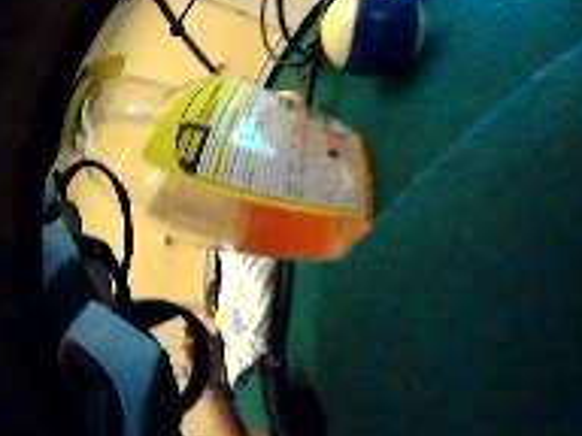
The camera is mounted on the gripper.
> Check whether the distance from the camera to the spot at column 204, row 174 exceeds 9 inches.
nope
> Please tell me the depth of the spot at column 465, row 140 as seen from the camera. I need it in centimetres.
3.2 centimetres
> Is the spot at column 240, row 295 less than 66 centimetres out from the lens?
yep
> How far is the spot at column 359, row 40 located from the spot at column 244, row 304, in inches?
10.2 inches
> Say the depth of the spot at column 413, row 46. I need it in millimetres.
92 millimetres
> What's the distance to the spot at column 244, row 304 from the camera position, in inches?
10.3 inches
